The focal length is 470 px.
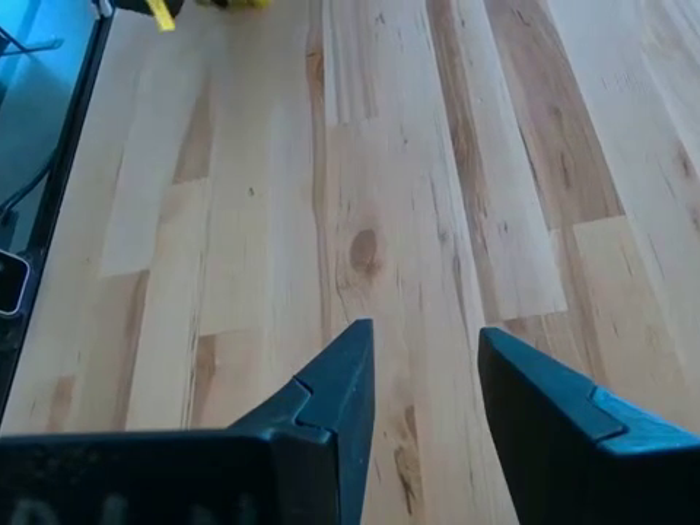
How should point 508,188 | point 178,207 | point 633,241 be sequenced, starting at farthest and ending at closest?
point 178,207 > point 508,188 > point 633,241

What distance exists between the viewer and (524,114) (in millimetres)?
303

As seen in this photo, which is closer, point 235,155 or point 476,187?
point 476,187

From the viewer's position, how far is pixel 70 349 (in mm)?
336

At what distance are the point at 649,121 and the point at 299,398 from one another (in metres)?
0.30

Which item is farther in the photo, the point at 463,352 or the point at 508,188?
the point at 508,188

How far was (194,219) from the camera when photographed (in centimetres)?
35.2

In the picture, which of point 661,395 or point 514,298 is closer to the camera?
point 661,395

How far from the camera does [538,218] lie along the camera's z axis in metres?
0.27

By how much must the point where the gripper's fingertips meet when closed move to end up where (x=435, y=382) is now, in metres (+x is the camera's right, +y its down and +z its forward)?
(0.025, 0.045, 0.140)

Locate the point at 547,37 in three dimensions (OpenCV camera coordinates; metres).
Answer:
(0.141, -0.161, 0.325)

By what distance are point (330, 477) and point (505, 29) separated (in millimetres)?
365

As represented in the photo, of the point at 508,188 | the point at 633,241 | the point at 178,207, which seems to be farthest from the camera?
the point at 178,207

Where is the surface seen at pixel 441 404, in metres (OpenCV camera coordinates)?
(0.048, 0.074, 0.242)

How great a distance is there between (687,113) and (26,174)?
0.50 m

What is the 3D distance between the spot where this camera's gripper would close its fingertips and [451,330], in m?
0.15

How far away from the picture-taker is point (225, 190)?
0.36 m

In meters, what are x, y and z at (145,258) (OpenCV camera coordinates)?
(-0.145, -0.003, 0.351)

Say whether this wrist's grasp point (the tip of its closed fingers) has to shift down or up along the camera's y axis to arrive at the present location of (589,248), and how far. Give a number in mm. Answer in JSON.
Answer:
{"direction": "up", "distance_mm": 26}

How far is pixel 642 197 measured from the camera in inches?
9.96

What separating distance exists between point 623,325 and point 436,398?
0.10m

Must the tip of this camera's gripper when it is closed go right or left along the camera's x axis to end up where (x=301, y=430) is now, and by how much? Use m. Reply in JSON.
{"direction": "left", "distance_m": 0.027}

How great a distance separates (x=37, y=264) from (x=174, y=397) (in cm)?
17.4

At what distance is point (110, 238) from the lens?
371 millimetres

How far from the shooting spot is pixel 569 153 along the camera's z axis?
280 millimetres

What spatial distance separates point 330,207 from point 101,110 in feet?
0.88

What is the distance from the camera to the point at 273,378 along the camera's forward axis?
0.28 m
